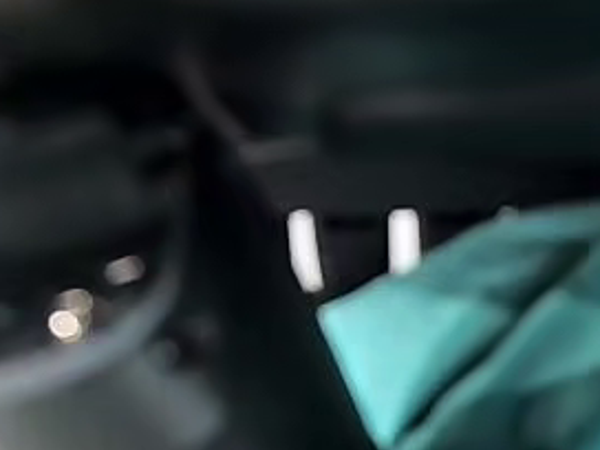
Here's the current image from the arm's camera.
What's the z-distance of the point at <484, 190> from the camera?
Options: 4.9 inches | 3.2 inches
3.2 inches
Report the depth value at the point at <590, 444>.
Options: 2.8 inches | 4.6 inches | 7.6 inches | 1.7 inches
2.8 inches
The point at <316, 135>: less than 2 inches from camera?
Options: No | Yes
No
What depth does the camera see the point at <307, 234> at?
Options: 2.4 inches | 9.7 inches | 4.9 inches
4.9 inches
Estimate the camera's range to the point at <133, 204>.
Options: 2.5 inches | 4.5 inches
2.5 inches
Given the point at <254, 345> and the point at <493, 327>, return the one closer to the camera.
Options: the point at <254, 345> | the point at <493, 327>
the point at <254, 345>
